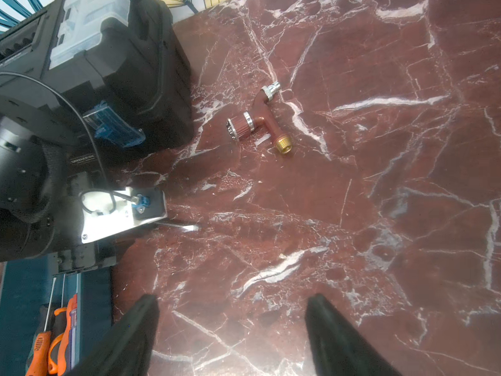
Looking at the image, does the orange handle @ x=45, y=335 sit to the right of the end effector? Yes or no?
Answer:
No.
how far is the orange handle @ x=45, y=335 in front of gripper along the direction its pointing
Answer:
12.5 cm.
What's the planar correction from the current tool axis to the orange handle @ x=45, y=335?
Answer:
27.5 cm left, 24.3 cm down.
